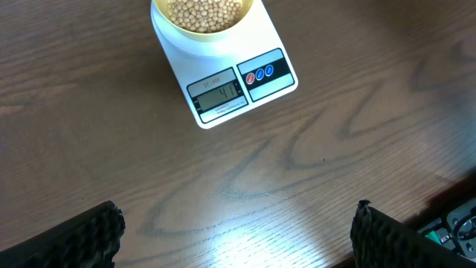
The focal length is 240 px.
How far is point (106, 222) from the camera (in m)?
0.09
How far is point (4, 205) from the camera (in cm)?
29.7
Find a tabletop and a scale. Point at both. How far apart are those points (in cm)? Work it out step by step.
Tabletop: at (298, 171), depth ≈ 34.0 cm
Scale: at (178, 67), depth ≈ 31.4 cm
Gap in the image plane ≈ 21.4 cm
Depth gap = 34.0 − 31.4 = 2.6 cm
Total distance = √(gap in the image plane² + depth gap²) = √(21.4² + 2.6²) = 21.6 cm
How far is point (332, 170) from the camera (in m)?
0.35
